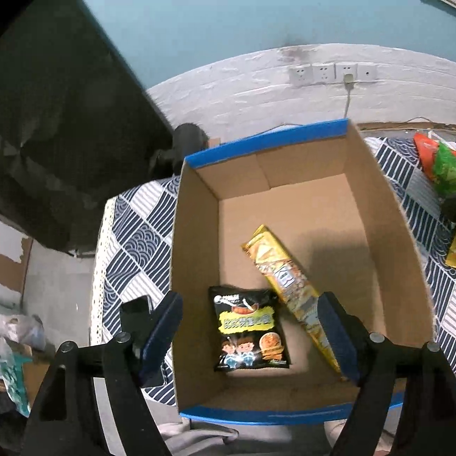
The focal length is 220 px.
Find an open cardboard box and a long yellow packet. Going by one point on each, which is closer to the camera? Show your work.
Open cardboard box: at (398, 210), depth ≈ 16.4 cm
Long yellow packet: at (282, 277), depth ≈ 25.2 cm
Depths: 16.4 < 25.2
Closer to the camera: open cardboard box
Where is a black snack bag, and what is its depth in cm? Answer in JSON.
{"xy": [249, 332], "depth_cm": 23.3}
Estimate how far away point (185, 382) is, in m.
0.17
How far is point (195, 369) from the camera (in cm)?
19.0
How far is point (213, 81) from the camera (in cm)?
60.9
